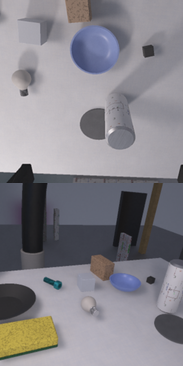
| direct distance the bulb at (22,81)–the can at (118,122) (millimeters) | 214 |
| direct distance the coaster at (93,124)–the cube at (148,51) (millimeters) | 221 |
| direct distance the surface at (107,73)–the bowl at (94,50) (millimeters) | 60 |
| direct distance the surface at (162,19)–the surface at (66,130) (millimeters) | 341 |
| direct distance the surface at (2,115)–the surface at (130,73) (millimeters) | 326 |
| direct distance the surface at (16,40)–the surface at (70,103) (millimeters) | 175 |
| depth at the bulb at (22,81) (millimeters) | 388 |
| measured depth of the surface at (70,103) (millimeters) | 446 |
